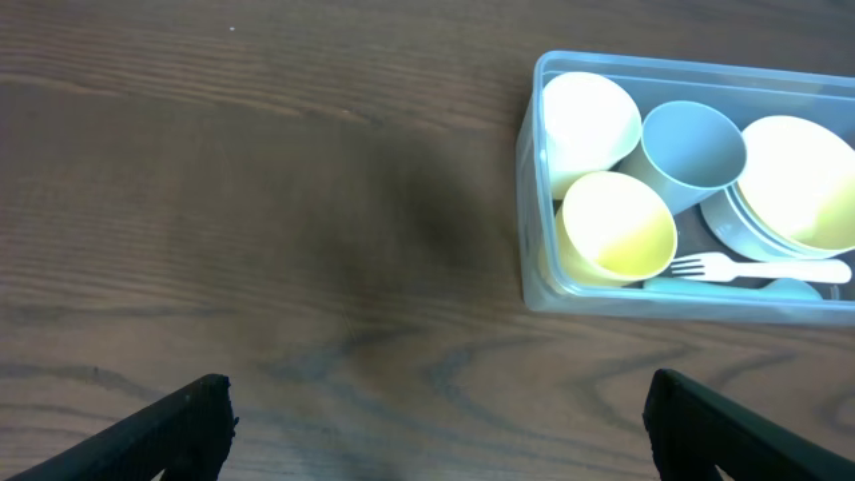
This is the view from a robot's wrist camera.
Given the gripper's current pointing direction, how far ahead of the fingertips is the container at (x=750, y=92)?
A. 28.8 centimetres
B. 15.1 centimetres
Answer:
A
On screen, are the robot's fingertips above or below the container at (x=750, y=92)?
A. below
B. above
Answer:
A
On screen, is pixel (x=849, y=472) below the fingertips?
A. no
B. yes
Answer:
B
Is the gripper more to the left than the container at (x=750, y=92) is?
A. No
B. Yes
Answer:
B
